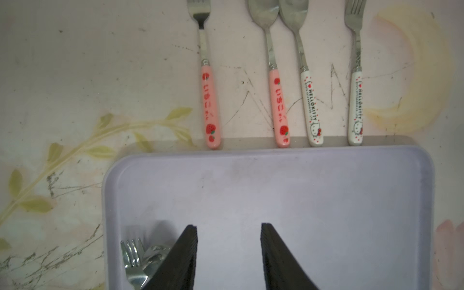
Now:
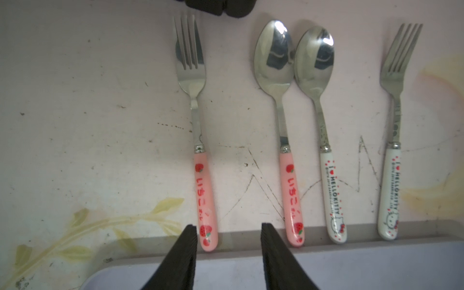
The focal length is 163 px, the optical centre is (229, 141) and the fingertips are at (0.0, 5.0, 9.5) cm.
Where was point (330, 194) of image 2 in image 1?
[309, 104]
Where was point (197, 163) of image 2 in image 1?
[204, 73]
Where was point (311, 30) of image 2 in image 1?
out of view
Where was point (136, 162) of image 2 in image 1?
[153, 76]
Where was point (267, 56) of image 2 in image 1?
out of view
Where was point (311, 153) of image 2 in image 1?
[293, 75]
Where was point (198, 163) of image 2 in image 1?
[205, 73]
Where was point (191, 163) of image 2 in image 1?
[198, 78]
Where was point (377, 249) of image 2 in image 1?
[347, 148]
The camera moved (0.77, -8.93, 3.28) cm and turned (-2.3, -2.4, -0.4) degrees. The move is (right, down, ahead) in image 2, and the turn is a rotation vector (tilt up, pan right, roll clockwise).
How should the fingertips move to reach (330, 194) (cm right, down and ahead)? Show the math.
Same point in image 1: (309, 104)
Lens distortion: small
With the camera's turn undone = (309, 104) rotated by (2.3, 2.4, 0.4) degrees = (319, 97)
Disparity in y = 97 − 194 = -97 px
Pixels from centre = 97 − 141 = -44 px
Depth = (focal length × move down − pixels from centre × move ahead) ÷ disparity = (163 × (-8.93) − (-44) × 3.28) ÷ (-97) = (-1455.59 − (-144.32)) ÷ (-97) = -1311.27 ÷ (-97) = 13.5 cm
Right of the camera ≈ 8.4 cm
Down from the camera ≈ 4.1 cm
From the fingertips = (right, down, depth) − fingertips = (8.4, 4.1, 13.5) − (0.0, 5.0, 9.5) = (8.4, -0.9, 4.0) cm
Between the fingers? no
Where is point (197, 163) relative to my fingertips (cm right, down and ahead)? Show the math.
Same point in image 1: (204, 73)
Lens distortion: small
With the camera's turn undone = (204, 73) rotated by (2.3, 2.4, 0.4) degrees = (211, 65)
Disparity in y = 65 − 163 = -98 px
Pixels from centre = 65 − 141 = -76 px
Depth = (focal length × move down − pixels from centre × move ahead) ÷ disparity = (163 × (-8.93) − (-76) × 3.28) ÷ (-98) = (-1455.59 − (-249.28)) ÷ (-98) = -1206.31 ÷ (-98) = 12.3 cm
Right of the camera = (x − centre x) × depth ÷ focal length = (197 − 229) × 12.3 ÷ 163 = -2.4 cm
Down from the camera = (y − centre y) × depth ÷ focal length = (163 − 141) × 12.3 ÷ 163 = 1.7 cm
From the fingertips = (right, down, depth) − fingertips = (-2.4, 1.7, 12.3) − (0.0, 5.0, 9.5) = (-2.4, -3.3, 2.8) cm
Between the fingers? no
